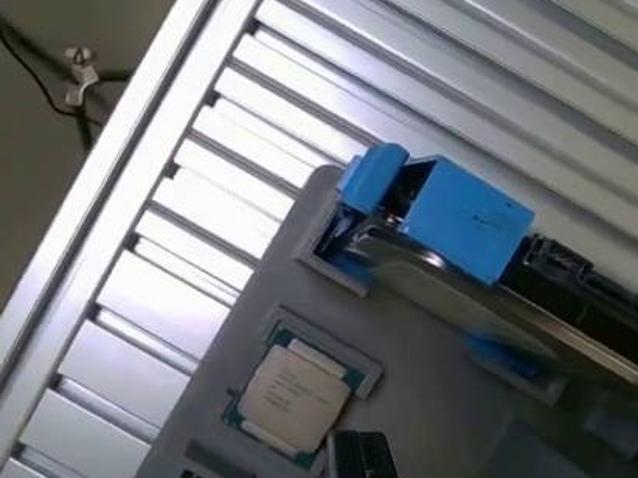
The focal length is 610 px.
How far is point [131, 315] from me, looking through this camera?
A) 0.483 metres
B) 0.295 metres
B
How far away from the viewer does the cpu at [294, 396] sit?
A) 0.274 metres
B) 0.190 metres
A
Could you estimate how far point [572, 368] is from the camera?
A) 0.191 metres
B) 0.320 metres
A
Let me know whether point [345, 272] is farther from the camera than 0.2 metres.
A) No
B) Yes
B
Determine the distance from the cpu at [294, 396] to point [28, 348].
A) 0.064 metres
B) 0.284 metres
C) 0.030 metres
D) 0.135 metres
D
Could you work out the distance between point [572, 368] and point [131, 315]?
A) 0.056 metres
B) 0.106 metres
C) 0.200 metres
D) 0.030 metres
C
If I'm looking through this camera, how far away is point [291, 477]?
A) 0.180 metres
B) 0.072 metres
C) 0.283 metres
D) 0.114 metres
C
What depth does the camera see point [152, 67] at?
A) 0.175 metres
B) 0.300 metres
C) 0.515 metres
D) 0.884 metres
B
